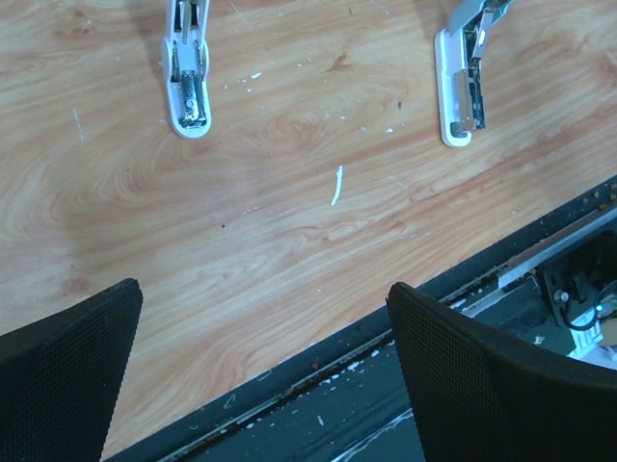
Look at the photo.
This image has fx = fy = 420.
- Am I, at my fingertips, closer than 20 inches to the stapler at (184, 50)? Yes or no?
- yes
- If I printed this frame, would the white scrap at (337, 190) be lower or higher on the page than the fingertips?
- higher
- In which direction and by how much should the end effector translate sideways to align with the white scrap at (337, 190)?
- 0.057 metres right
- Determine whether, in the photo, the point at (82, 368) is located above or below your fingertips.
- below
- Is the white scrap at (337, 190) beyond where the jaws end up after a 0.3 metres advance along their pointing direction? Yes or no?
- no
